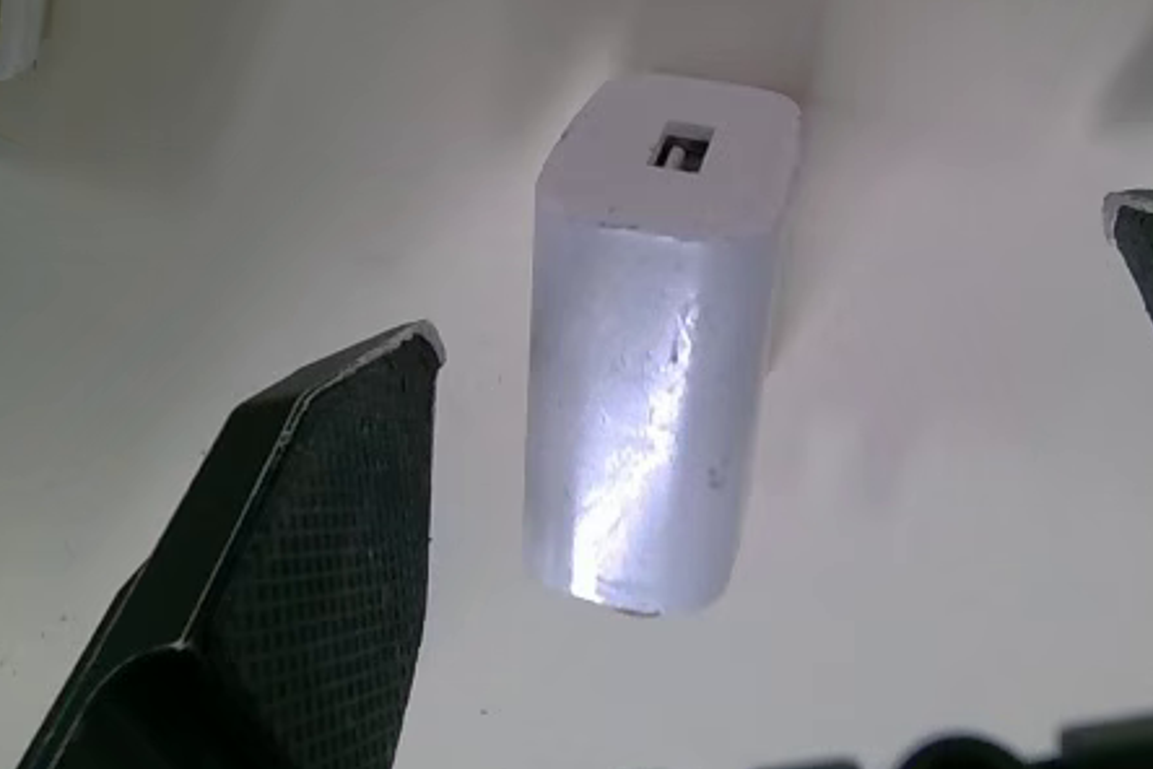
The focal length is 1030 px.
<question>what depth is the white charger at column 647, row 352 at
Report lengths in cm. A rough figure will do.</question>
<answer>Looks like 10 cm.</answer>
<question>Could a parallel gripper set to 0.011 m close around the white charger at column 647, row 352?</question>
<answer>No.</answer>
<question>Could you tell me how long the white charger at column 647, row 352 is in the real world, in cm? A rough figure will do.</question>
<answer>Maybe 6 cm.</answer>
